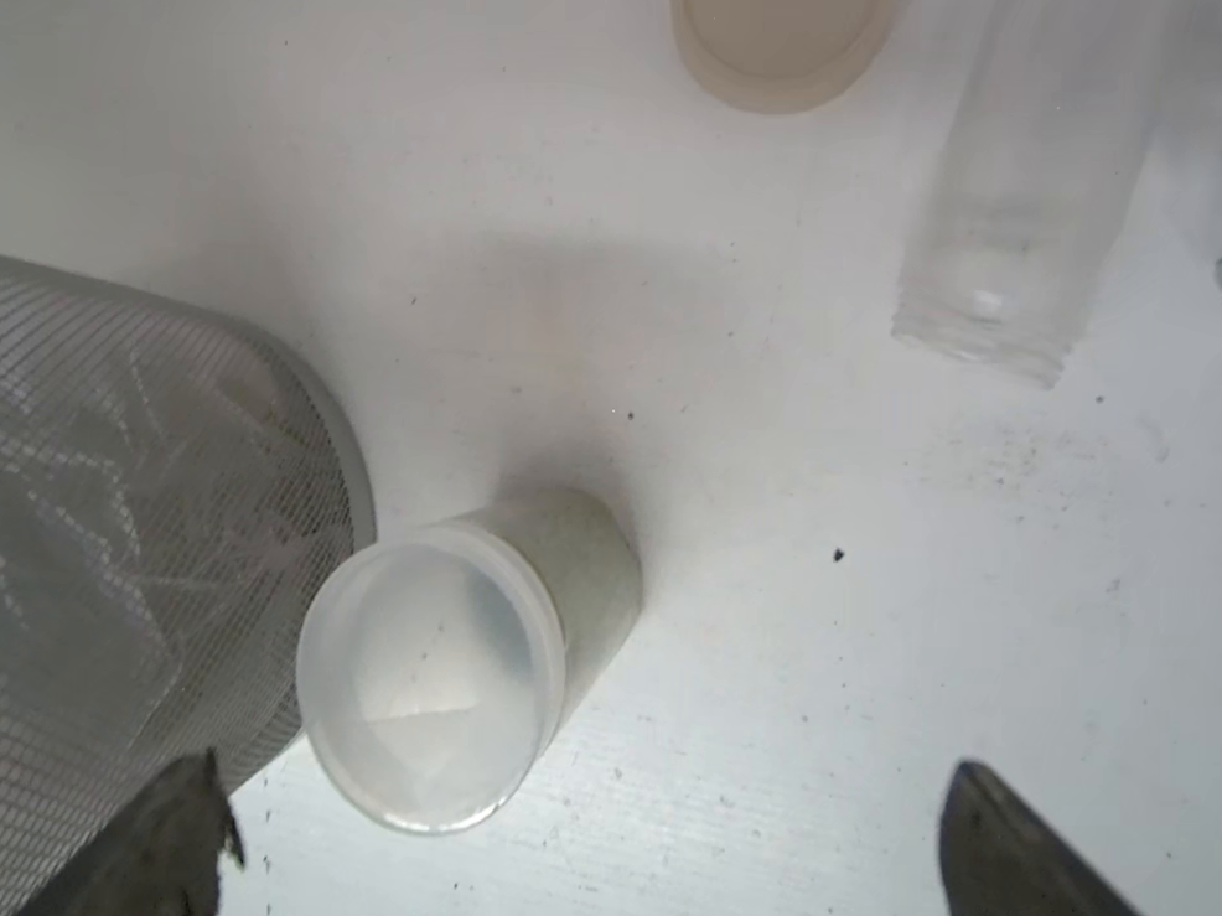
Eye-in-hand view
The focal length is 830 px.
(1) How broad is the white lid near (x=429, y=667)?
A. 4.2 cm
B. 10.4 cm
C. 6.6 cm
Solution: C
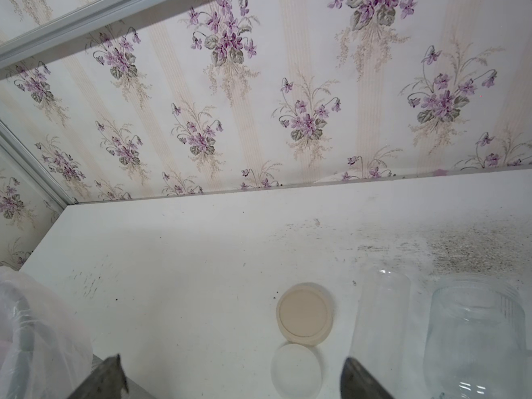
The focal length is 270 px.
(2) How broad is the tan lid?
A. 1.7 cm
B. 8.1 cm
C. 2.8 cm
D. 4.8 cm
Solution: B
